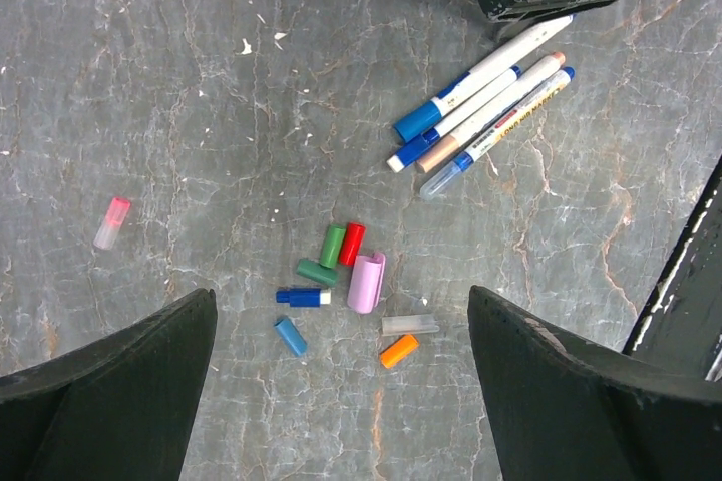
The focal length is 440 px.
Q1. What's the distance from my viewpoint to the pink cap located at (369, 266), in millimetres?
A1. 308 millimetres

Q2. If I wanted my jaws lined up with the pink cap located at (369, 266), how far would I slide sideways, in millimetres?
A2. Right by 20 millimetres

